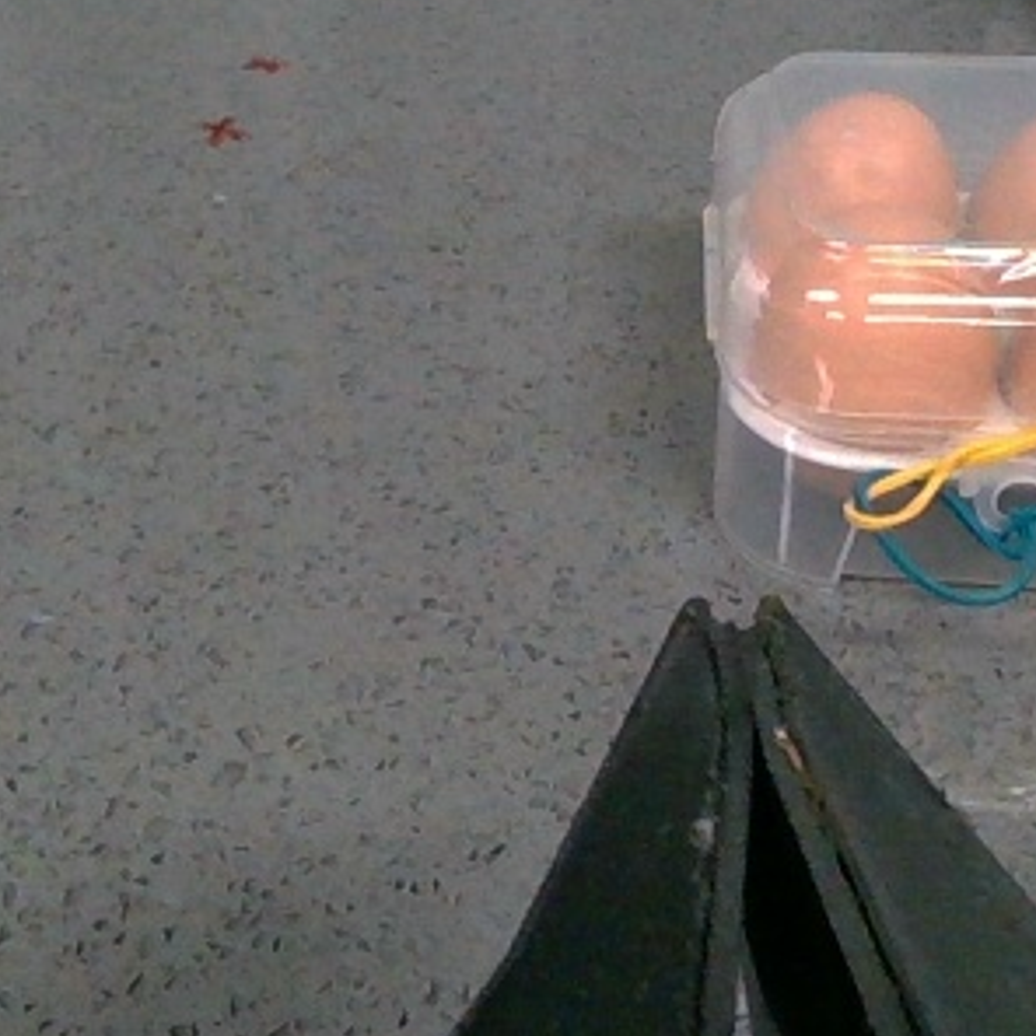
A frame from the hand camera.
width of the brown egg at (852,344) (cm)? Approximately 4.0 centimetres.
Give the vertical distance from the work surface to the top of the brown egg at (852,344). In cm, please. Its top is 6.0 centimetres up.
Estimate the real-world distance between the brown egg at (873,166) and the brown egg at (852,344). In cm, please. Somewhere around 5.5 centimetres.
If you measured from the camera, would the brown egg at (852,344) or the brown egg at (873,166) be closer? Going with the brown egg at (852,344).
